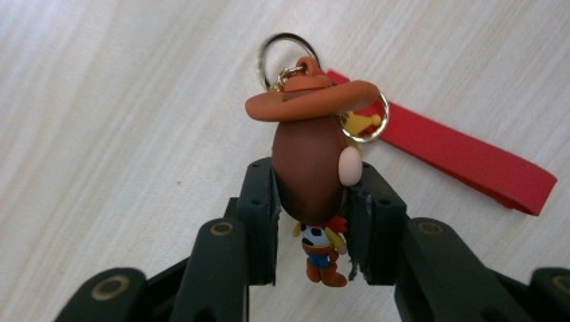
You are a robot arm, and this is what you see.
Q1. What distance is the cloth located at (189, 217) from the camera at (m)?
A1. I'd need a view that shows the cloth, and this one doesn't.

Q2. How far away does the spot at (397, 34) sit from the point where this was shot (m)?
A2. The spot at (397, 34) appears at a camera distance of 0.128 metres.

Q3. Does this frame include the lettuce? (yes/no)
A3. no

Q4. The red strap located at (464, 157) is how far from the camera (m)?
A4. The red strap located at (464, 157) is at a depth of 0.120 metres.

